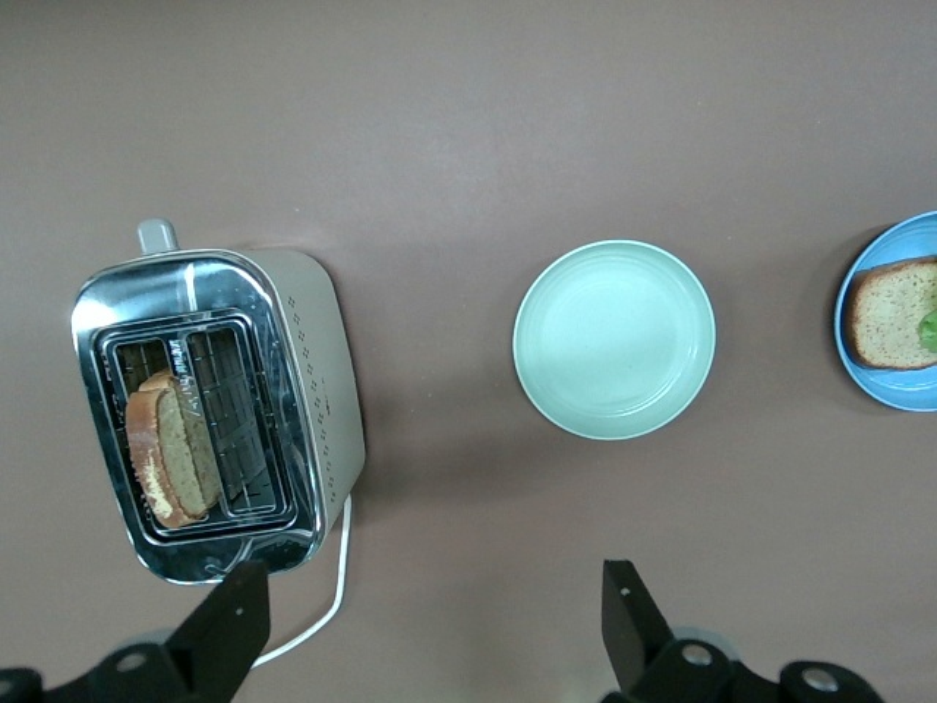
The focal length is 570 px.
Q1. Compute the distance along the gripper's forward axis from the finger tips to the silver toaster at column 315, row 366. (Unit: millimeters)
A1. Roughly 293 mm.

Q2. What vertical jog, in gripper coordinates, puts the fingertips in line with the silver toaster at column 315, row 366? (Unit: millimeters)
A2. The up/down move of the end effector in its own frame that lines it up with the silver toaster at column 315, row 366 is 29 mm up.

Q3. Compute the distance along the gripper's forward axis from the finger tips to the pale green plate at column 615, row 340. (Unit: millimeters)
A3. Roughly 415 mm.

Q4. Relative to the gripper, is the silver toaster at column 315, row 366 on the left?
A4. Yes

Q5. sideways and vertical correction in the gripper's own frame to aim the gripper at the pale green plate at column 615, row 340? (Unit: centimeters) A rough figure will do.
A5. Move 15 cm to the right and 4 cm up.

